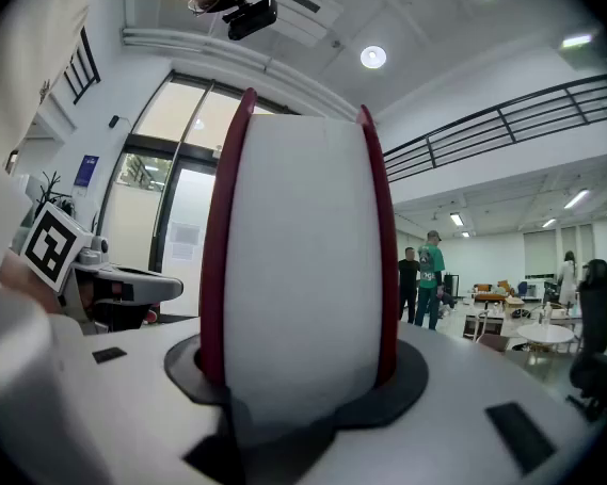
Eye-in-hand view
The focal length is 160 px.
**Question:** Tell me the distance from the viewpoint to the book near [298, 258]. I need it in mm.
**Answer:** 59 mm

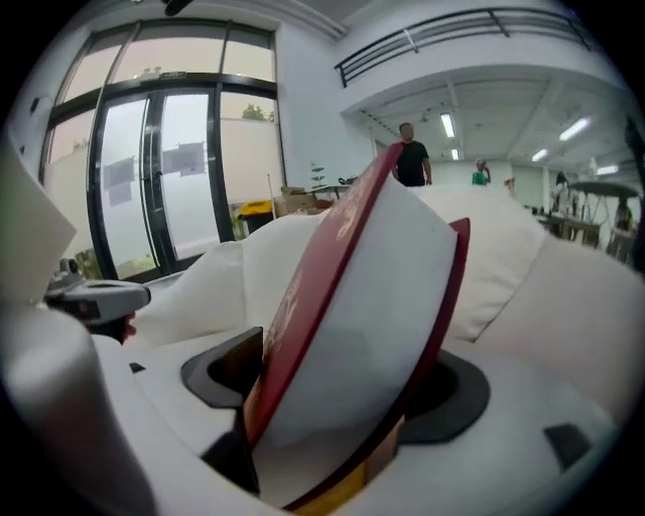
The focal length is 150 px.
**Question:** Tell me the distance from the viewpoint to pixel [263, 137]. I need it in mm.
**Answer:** 1867 mm

